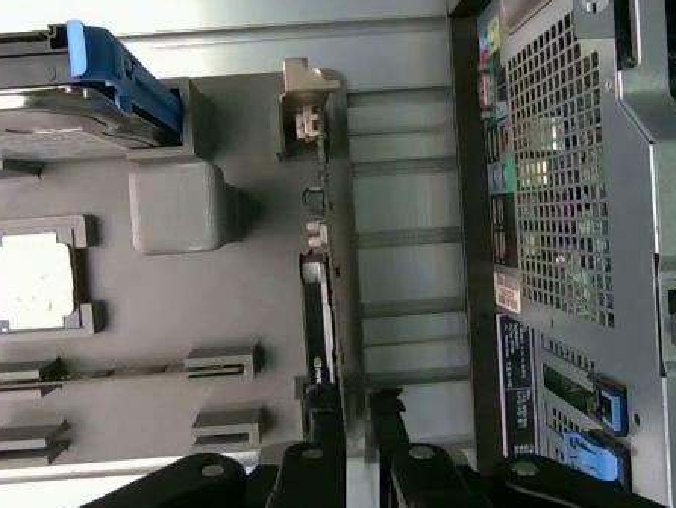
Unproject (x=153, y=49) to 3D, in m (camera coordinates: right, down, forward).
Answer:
(-0.103, -0.114, 0.325)

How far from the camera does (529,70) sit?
0.829 feet

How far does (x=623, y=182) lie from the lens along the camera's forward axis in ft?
0.61

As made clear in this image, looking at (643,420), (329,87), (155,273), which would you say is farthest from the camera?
(155,273)

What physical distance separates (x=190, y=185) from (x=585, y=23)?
0.13 metres

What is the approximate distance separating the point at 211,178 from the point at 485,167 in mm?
179

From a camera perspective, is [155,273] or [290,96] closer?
[290,96]

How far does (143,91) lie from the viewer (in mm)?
222

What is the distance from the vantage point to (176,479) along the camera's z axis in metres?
0.10

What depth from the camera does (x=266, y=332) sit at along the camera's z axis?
332 mm

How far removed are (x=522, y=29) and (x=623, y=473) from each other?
180 mm

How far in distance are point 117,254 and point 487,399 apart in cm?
21.7

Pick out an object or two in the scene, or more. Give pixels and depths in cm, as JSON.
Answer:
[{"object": "blue carrier", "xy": [117, 75], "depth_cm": 18.0}, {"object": "gpu", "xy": [323, 304], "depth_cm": 25.5}]

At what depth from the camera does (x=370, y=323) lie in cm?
34.1

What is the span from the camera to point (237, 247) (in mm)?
328

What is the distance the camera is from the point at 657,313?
175 mm

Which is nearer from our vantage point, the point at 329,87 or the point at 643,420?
the point at 643,420

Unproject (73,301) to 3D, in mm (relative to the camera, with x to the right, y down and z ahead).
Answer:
(-140, 25, 311)
